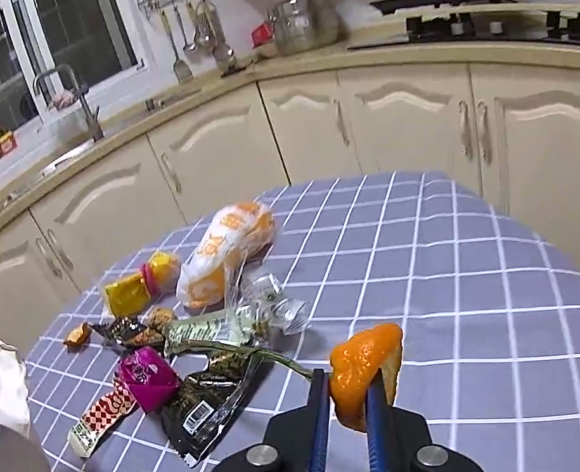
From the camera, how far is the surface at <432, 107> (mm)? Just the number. 820
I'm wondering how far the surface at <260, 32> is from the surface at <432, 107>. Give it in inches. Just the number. 47.5
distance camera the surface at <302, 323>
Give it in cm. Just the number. 24.2
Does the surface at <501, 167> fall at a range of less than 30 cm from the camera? No.
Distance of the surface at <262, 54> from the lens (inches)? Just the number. 70.3
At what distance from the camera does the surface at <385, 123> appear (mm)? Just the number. 964
